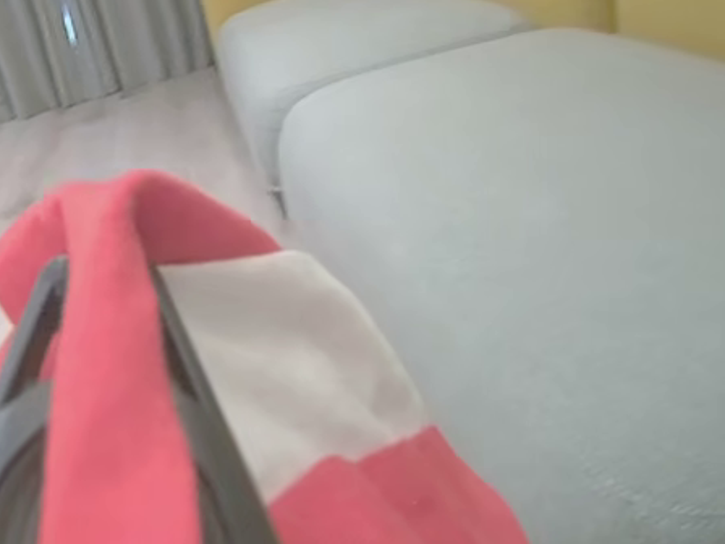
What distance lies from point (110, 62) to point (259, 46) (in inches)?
65.71

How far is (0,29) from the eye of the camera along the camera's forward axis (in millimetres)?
3133

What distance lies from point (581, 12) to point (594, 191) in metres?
0.867

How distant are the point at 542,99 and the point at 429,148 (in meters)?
0.171

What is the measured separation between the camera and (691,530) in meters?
0.542

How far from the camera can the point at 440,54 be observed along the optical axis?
4.773 ft

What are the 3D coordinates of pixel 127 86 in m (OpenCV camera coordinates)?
(-1.010, -0.827, 3.383)

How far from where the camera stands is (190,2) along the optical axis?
10.874ft

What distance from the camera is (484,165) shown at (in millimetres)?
978

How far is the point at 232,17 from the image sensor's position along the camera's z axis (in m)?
2.582

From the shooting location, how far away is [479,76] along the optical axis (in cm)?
127.8

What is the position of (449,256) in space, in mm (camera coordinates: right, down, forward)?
(78, -16, 832)

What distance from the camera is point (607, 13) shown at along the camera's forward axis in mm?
1574

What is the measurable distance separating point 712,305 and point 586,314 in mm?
81

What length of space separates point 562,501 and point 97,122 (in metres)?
2.699

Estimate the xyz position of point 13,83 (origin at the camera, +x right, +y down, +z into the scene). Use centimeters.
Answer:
(-150.2, -84.1, 323.6)

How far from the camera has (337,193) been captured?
1.103 meters
